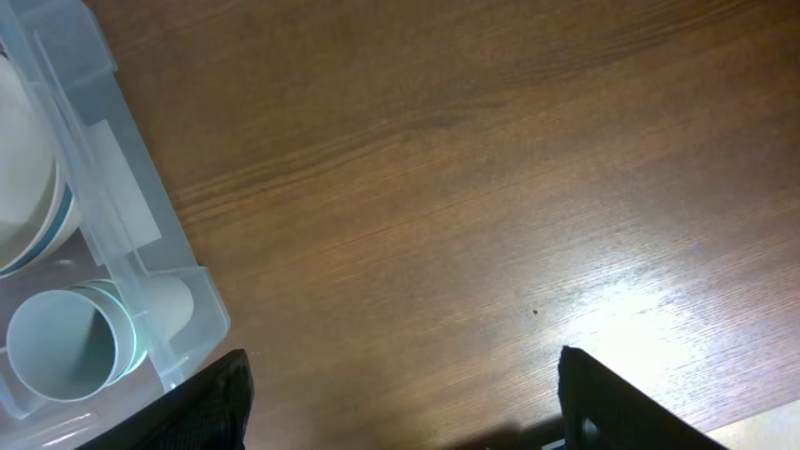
- fingertips to the container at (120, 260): 249 millimeters.
